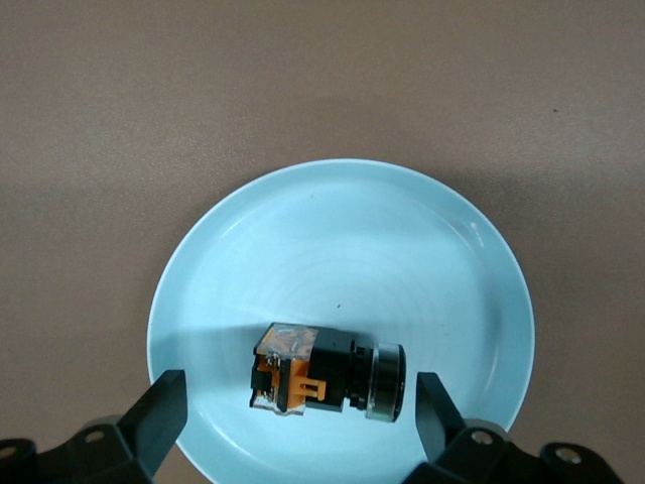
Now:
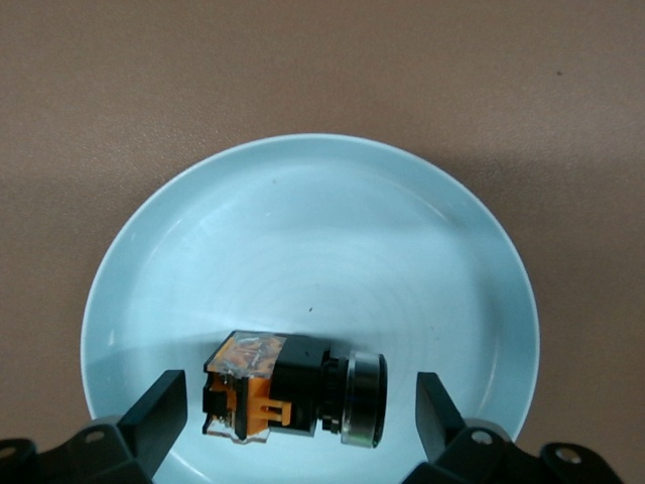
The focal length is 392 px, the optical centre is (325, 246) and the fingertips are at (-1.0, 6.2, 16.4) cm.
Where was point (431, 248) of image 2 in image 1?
[443, 256]
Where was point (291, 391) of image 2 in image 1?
[326, 372]
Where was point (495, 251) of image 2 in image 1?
[498, 260]
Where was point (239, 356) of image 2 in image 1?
[280, 342]
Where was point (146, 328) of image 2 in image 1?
[199, 318]
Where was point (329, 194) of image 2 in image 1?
[357, 208]
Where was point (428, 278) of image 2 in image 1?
[440, 282]
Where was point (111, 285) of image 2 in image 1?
[173, 283]
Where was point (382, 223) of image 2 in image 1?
[402, 233]
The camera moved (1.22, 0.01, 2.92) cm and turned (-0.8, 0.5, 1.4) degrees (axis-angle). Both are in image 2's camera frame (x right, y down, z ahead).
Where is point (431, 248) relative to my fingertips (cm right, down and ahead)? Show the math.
Same point in image 1: (443, 256)
Lens distortion: small
With the camera's turn undone = (443, 256) rotated by (0.8, -0.5, -1.4) degrees = (439, 248)
Shift in x = 439 - 431 = 8 px, too small to triangulate
Estimated depth: about 16.6 cm
Right of the camera = (x - centre x) * depth / focal length = (431 - 325) * 16.6 / 392 = 4.5 cm
Down from the camera = (y - centre y) * depth / focal length = (248 - 246) * 16.6 / 392 = 0.1 cm
From the fingertips = (right, down, depth) - fingertips = (4.5, 0.1, 16.6) - (-1.0, 6.2, 16.4) = (5.5, -6.1, 0.2) cm
Is that point where the fingertips would close? no
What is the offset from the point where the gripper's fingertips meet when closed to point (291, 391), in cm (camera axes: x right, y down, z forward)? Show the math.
Same point in image 1: (326, 372)
Lens distortion: small
With the camera's turn undone = (326, 372) rotated by (0.8, -0.5, -1.4) degrees = (326, 366)
Shift in x = 326 - 291 = 35 px
Pixels from centre = 326 - 325 = 1 px
Depth = (focal length * move right - pixels from centre * move ahead) / shift = (392 * 1.22 - 1 * 2.92) / 35 = (478.24 - 2.92) / 35 = 475.32 / 35 = 13.6 cm
Right of the camera = (x - centre x) * depth / focal length = (291 - 325) * 13.6 / 392 = -1.2 cm
Down from the camera = (y - centre y) * depth / focal length = (391 - 246) * 13.6 / 392 = 5.0 cm
From the fingertips = (right, down, depth) - fingertips = (-1.2, 5.0, 13.6) - (-1.0, 6.2, 16.4) = (-0.2, -1.2, -2.8) cm
Is that point where the fingertips would close? maybe
